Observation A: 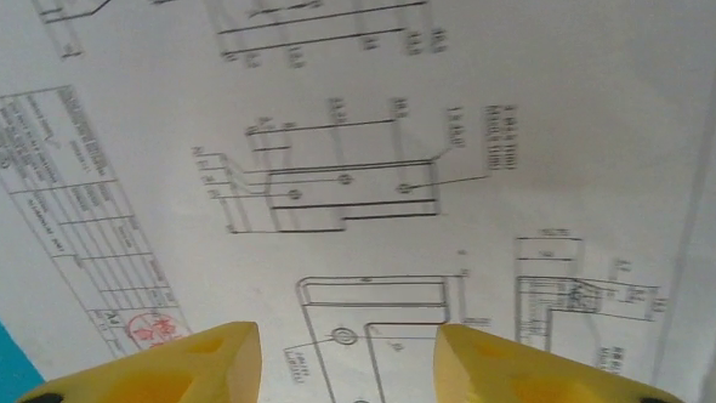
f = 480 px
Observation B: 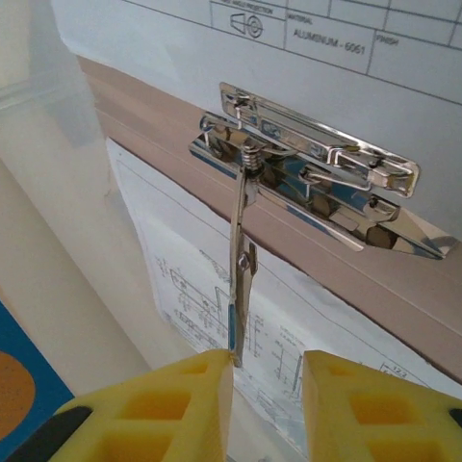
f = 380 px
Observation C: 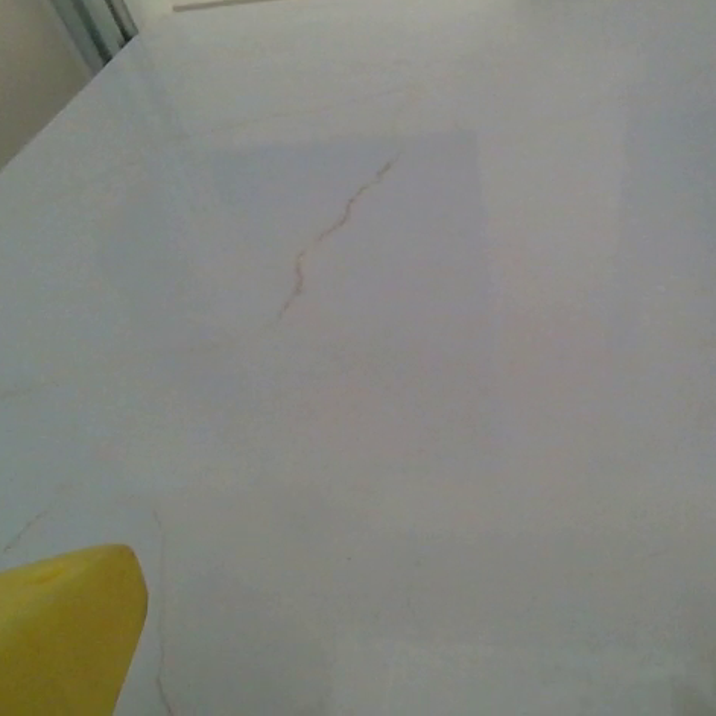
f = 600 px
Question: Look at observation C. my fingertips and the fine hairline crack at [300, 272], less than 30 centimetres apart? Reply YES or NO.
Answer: YES

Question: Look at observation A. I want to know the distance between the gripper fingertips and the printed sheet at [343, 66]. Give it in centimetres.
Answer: 6 centimetres

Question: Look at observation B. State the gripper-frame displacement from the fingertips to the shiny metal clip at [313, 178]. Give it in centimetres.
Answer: 1 centimetre right, 3 centimetres up, 4 centimetres forward

